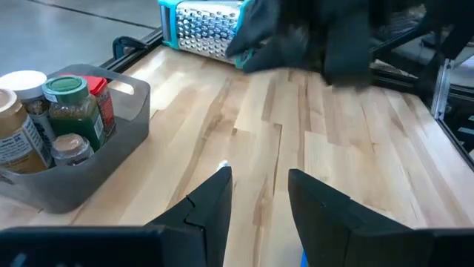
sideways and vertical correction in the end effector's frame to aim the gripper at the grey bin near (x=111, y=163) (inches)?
left by 7.1, then down by 3.4
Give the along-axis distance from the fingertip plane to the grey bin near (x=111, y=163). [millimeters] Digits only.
188
